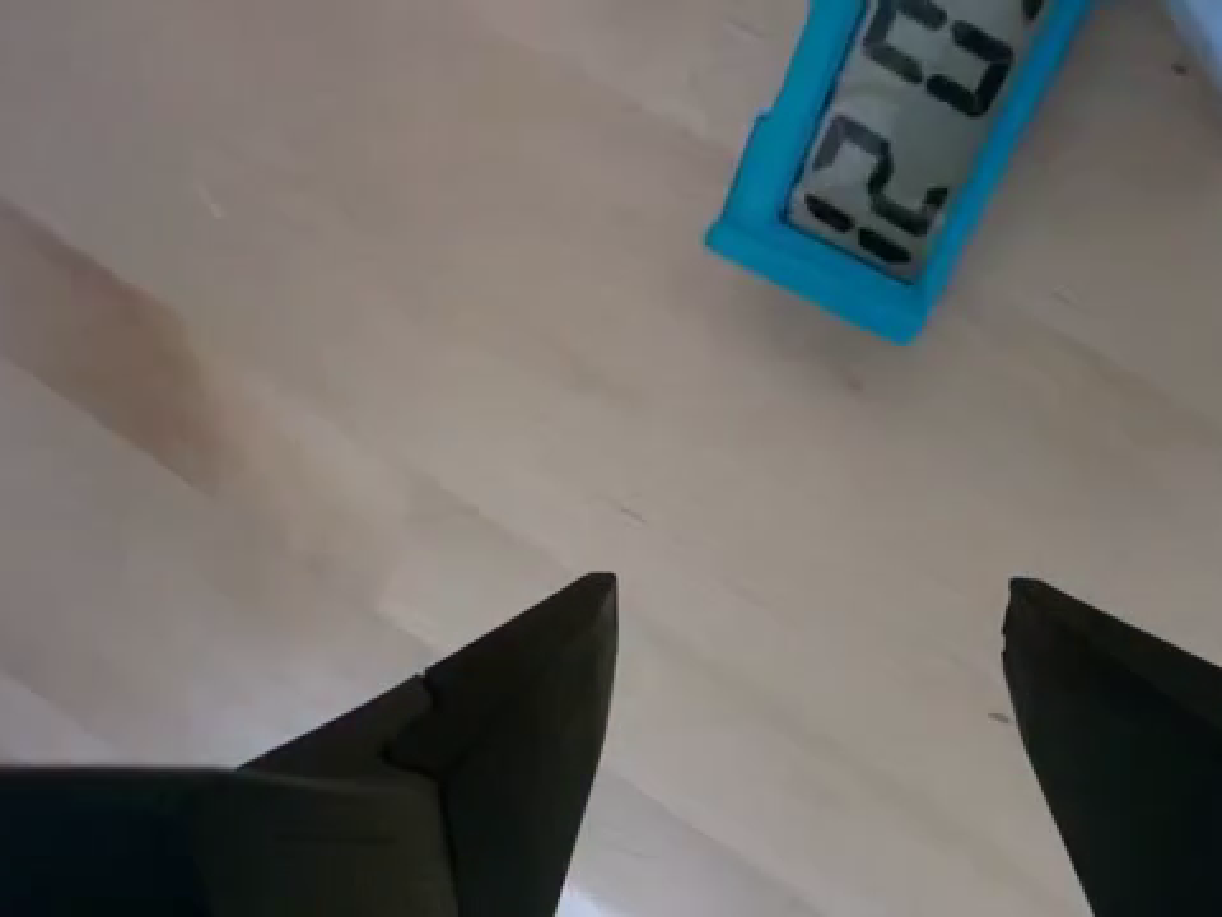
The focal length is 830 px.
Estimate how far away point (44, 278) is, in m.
0.209
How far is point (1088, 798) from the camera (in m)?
0.085
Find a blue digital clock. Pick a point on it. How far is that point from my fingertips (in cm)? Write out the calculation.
Where the fingertips would meet: at (807, 611), depth ~ 11.0 cm
Blue digital clock: at (917, 77), depth ~ 10.9 cm
Ahead = object depth - fingertip depth = 10.9 - 11.0 = -0.1 cm
Right of the fingertips ~ 1.5 cm
Down from the fingertips ~ -7.1 cm
Total distance = sqrt(ahead**2 + right**2 + down**2) = sqrt((-0.1)**2 + 1.5**2 + (-7.1)**2) = 7.3 cm
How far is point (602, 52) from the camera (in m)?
0.136
